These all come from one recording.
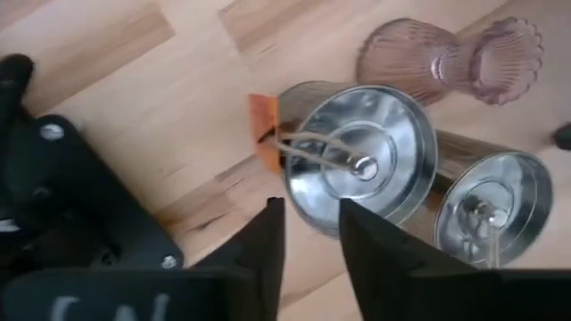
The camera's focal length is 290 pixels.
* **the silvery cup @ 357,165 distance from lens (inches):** 5.3
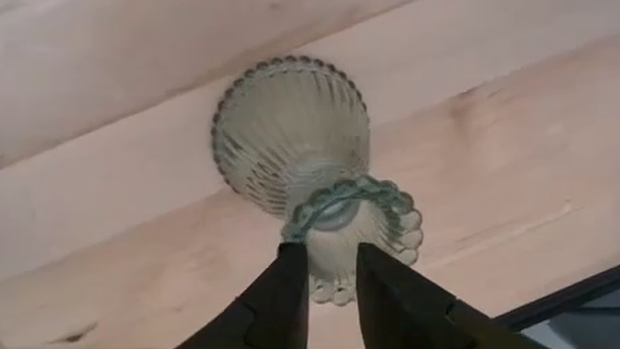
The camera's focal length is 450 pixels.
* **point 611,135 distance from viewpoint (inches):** 9.4
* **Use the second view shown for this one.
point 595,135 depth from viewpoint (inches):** 9.3
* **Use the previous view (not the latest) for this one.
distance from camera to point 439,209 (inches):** 6.5
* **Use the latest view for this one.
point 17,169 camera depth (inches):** 6.9
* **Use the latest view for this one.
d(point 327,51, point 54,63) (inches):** 4.2
